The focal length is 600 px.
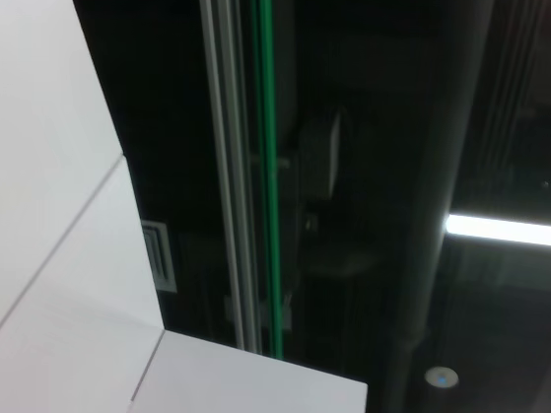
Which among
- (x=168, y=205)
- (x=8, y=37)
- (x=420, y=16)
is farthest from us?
(x=168, y=205)

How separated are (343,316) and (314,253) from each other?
0.656 metres

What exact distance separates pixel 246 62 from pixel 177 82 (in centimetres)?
34.6

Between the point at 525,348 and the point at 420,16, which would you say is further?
the point at 525,348

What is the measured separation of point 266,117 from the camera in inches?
108.67

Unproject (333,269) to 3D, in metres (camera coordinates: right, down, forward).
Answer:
(0.361, 0.392, 3.709)

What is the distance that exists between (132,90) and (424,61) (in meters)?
1.321

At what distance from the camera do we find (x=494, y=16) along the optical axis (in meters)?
2.418

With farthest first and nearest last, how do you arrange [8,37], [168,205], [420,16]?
1. [168,205]
2. [420,16]
3. [8,37]

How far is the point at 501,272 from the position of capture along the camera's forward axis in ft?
11.240

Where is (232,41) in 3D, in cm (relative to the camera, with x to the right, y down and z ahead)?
(-17.6, -67.0, 246.5)

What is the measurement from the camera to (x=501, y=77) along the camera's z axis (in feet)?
8.459

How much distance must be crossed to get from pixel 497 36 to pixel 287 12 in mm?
857

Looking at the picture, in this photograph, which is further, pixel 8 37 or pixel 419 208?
pixel 419 208

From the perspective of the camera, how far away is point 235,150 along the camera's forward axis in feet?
9.220

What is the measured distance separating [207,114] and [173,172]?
477 millimetres

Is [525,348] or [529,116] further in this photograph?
[525,348]

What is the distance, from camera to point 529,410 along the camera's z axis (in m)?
4.183

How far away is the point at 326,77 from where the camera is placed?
2692mm

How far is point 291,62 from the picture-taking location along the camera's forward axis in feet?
8.772

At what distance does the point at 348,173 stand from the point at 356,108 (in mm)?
419

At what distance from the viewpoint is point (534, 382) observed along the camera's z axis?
13.052 ft

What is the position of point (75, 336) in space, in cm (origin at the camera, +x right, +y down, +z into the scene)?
(-27.7, 18.0, 83.4)
